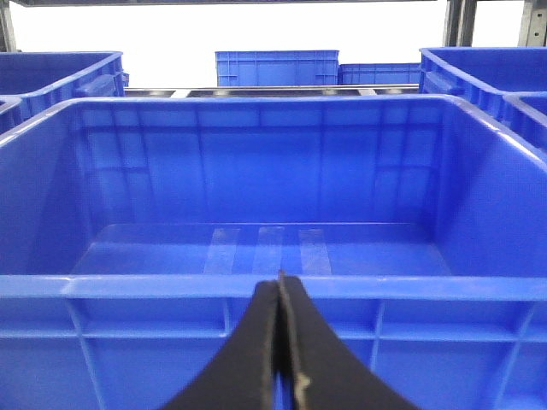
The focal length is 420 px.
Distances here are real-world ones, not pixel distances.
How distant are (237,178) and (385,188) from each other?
169 millimetres

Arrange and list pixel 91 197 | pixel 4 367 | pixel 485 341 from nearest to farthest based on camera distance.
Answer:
pixel 485 341 → pixel 4 367 → pixel 91 197

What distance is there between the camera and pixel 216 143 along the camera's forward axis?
462 millimetres

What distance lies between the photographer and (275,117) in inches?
17.56

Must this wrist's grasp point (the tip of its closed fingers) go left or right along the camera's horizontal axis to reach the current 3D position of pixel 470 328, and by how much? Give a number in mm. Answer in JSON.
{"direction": "right", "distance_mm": 85}

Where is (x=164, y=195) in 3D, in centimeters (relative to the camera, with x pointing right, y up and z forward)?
(-13.2, 0.1, 49.4)

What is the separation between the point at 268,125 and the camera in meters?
0.451

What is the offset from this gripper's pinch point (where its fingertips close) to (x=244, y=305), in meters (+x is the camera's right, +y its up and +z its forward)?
(-0.014, -0.015, 0.062)

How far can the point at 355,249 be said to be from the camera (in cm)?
45.6

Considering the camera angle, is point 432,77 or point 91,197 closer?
point 91,197

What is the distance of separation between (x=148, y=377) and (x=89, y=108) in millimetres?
332

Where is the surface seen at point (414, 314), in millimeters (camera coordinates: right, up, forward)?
(61, -52, 186)

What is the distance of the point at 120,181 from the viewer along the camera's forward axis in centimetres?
48.8

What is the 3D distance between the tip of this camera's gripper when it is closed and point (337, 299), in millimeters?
71

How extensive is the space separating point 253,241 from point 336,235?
0.095 metres

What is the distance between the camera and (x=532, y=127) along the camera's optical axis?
0.374m

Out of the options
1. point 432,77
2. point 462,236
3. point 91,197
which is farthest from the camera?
point 432,77

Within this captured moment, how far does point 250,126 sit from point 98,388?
30.3 centimetres

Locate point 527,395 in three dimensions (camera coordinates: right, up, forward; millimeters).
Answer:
(126, -100, 211)

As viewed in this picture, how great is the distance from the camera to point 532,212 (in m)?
0.292

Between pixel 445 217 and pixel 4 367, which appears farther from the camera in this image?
pixel 445 217

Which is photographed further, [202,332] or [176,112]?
[176,112]

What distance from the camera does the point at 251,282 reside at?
17.7 cm

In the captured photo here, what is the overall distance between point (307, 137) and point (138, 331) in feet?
1.009

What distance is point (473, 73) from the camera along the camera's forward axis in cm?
70.2

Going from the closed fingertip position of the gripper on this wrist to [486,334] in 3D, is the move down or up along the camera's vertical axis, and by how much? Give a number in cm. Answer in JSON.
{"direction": "down", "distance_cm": 2.9}

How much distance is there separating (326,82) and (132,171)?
0.931 m
